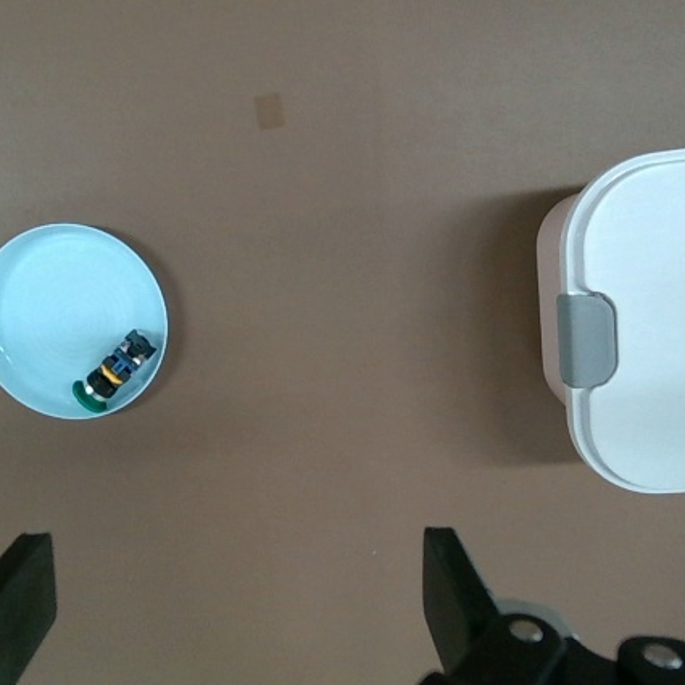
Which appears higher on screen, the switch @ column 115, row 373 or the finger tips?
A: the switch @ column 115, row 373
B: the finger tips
A

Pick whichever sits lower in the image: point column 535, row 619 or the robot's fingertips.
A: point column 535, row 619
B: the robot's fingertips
A

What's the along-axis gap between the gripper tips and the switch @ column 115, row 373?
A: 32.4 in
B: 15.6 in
B

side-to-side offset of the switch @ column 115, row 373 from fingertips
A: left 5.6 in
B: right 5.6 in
A

